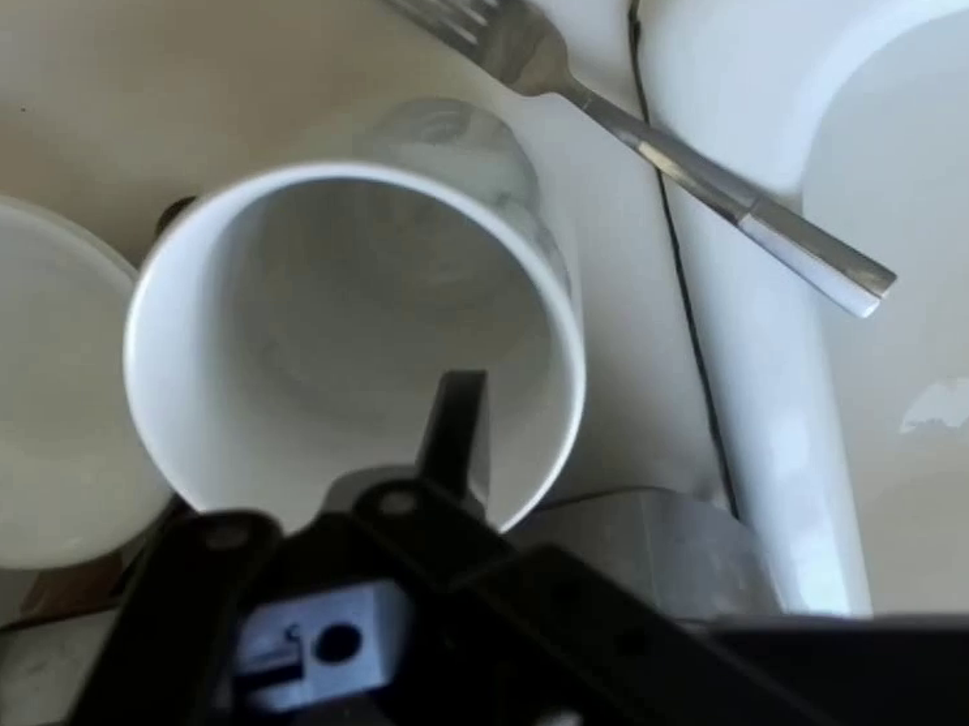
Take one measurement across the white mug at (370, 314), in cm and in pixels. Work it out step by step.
True size ≈ 9.0 cm
Endpoints: (128, 316), (579, 313)
Size in pixels = √((579 − 128)² + (316 − 313)²) = 451 px
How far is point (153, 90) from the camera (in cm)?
32.1
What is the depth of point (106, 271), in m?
0.31
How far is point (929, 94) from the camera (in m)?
0.50
